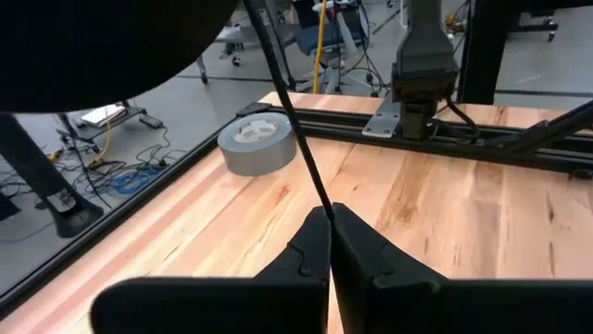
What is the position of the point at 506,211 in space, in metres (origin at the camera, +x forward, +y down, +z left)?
(0.377, 0.053, -0.263)

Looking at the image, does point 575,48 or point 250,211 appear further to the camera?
point 575,48

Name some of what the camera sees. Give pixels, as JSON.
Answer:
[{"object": "thin black cord", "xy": [295, 125]}]

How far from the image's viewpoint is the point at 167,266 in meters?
0.40

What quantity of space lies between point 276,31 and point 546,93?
2100 millimetres

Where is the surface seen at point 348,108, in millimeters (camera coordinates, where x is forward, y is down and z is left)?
(662, -136, -110)

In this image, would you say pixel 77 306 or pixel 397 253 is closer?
pixel 397 253

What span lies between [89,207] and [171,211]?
1.70 metres

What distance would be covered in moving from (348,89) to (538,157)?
206.2 centimetres

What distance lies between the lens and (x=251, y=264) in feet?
1.25

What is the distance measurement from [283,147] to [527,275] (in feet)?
1.23

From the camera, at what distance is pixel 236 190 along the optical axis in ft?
1.66

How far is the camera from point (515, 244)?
0.34 meters

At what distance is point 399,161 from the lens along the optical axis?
49.3 centimetres

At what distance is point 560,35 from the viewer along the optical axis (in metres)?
2.72

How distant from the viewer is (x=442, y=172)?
45.5cm

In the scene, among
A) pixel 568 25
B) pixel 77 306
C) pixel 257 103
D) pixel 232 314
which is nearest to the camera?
pixel 232 314

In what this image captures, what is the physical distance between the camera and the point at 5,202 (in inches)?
75.76
